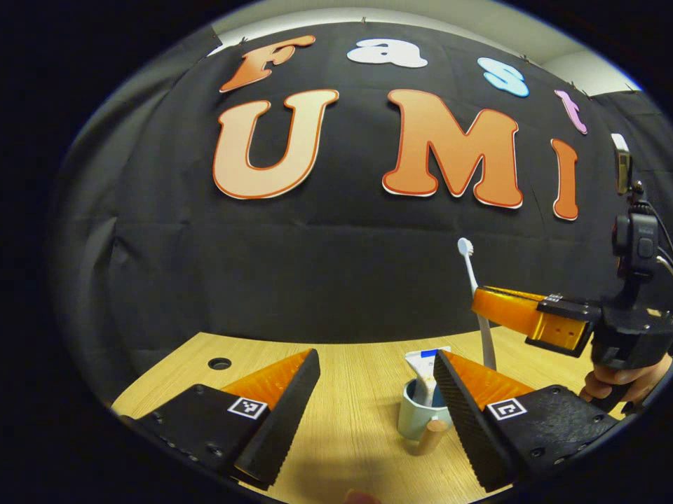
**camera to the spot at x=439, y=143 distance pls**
437 millimeters

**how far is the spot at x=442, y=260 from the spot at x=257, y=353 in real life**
526 millimeters

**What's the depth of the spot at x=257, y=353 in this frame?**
484 millimeters

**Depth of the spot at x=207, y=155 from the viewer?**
481 millimeters

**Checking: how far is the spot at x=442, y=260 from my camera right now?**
491 millimeters

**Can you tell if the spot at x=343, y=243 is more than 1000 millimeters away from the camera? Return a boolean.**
false

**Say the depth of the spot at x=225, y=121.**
465 millimeters

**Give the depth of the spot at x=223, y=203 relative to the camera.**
496 millimeters

